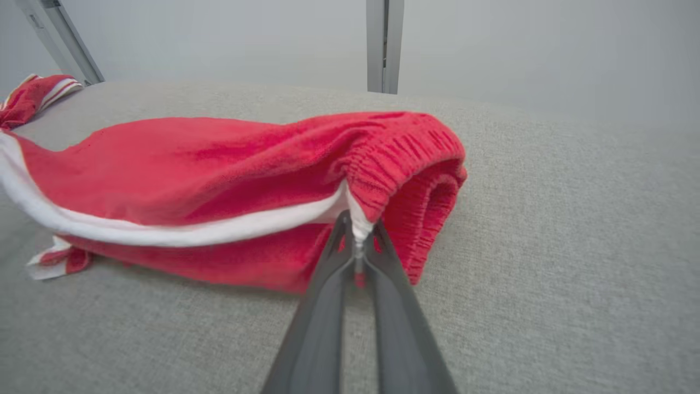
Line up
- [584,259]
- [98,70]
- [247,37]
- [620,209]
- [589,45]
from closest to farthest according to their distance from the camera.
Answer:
[584,259] → [620,209] → [589,45] → [247,37] → [98,70]

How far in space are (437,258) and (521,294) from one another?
0.05m

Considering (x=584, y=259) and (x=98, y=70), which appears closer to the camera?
(x=584, y=259)

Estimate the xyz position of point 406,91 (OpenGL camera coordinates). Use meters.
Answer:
(0.133, 0.245, -0.635)

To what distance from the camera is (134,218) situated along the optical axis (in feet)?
0.47

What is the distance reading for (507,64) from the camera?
0.54 metres

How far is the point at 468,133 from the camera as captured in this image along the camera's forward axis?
0.26 metres

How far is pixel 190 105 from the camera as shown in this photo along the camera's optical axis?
33.9 cm

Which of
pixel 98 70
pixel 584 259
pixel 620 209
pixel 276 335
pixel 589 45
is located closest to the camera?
pixel 276 335

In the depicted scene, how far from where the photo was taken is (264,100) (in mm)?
342

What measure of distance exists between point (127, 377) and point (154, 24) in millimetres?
921

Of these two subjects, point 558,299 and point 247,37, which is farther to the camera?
point 247,37

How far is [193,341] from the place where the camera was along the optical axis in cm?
13.6

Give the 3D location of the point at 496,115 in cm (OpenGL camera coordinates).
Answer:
(16.4, 9.1, -30.1)

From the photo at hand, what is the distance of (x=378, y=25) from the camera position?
56.9 cm

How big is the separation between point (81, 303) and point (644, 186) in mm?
401

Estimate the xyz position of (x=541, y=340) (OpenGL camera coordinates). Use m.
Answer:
(0.092, -0.070, -0.128)

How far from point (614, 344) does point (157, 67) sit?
43.09 inches

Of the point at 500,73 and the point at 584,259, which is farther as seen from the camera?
the point at 500,73

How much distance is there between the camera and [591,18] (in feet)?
1.48

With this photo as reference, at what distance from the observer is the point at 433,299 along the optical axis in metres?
0.14

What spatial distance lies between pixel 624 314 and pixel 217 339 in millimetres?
211

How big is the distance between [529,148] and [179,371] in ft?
0.99
